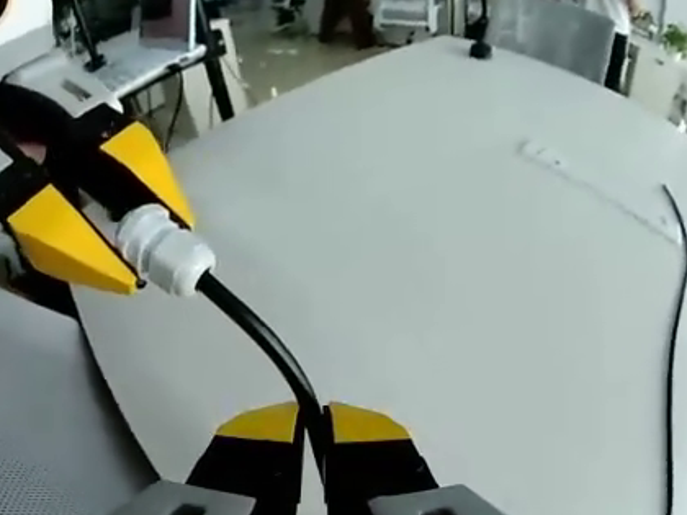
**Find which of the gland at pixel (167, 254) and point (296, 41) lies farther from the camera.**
The more distant is point (296, 41).

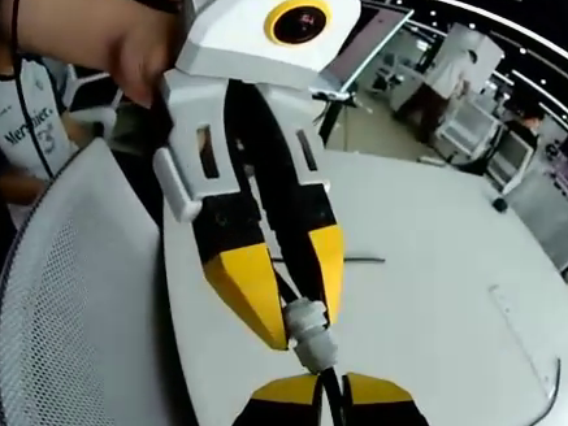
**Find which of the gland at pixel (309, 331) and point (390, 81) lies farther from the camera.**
The more distant is point (390, 81).

